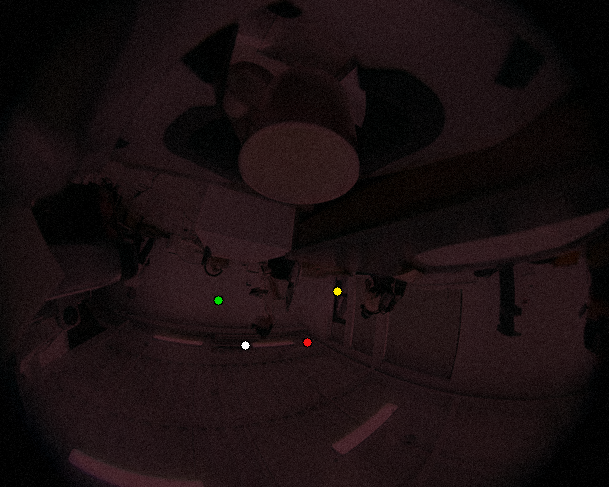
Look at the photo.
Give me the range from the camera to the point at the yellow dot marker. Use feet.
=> 15.1 feet
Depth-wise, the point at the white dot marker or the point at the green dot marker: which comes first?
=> the point at the white dot marker
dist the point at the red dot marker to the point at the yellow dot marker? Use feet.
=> 6.8 feet
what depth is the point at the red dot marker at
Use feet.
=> 14.5 feet
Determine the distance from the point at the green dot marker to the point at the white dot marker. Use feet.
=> 5.3 feet
